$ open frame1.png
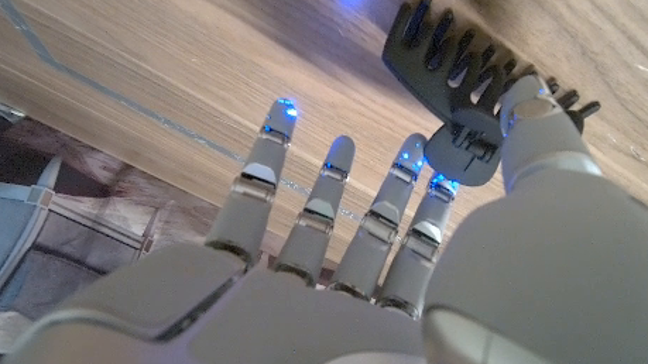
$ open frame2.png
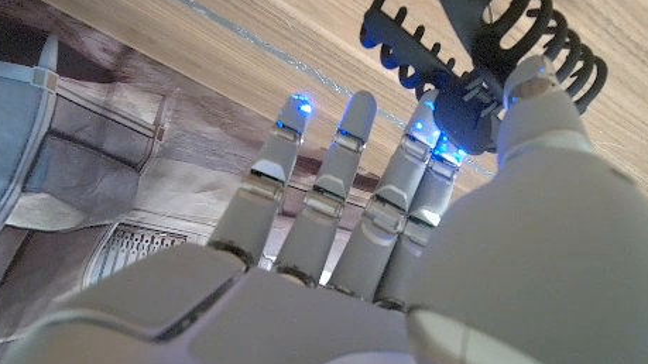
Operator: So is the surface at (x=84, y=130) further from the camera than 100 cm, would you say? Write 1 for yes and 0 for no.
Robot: 0
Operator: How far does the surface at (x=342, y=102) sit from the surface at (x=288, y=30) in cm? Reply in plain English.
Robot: As the crow flies, the surface at (x=288, y=30) to the surface at (x=342, y=102) is 10.9 cm.
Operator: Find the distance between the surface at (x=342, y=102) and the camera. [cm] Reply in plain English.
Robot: The range from the camera to the surface at (x=342, y=102) is 40.3 cm.
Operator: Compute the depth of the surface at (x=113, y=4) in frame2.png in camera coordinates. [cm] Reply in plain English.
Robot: The distance from the camera to the surface at (x=113, y=4) in frame2.png is 45.0 cm.
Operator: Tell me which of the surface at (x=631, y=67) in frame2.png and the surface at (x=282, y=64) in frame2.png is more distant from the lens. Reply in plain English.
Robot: Comparing how far the surface at (x=631, y=67) in frame2.png and the surface at (x=282, y=64) in frame2.png are from the camera, the farther is the surface at (x=282, y=64) in frame2.png.
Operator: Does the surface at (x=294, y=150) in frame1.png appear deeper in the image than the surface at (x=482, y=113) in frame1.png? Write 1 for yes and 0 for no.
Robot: 1
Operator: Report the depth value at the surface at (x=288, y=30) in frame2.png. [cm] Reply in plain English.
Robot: The camera is separated from the surface at (x=288, y=30) in frame2.png by 31.7 cm.
